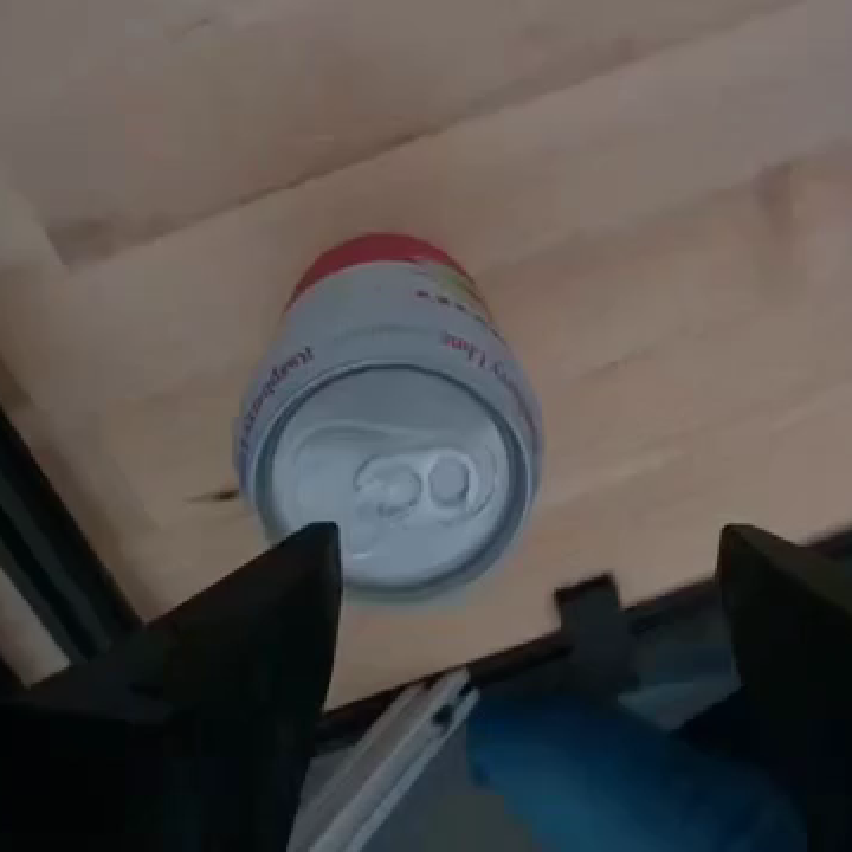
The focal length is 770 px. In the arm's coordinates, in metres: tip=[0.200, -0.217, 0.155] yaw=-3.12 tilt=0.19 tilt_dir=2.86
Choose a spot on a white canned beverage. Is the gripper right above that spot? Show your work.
White canned beverage: pixel (389, 436)
Spot straight below the gripper: (493, 462)
Offset right in the image ≈ -0.019 m
Offset up in the image ≈ 0.006 m
Image right, in the arm's axes = (cos(yaw), sin(yaw)) = (cos(-3.12), sin(-3.12)) = (-1.000, -0.022)
Image up, in the arm's axes = (-sin(yaw), cos(yaw)) = (0.022, -1.000)
Move = offset right × image right + offset up × image up = -0.019 × (-1.000, -0.022) + 0.006 × (0.022, -1.000) = (0.019, -0.006) m
Goal = tip + move = (0.200, -0.217) + (0.019, -0.006) = (0.219, -0.223) m
Distance to move = √(0.019² + (-0.006)²) = 0.01992 m
Lined up (within 0.02 m)? 0.01992 < 0.02, so yes
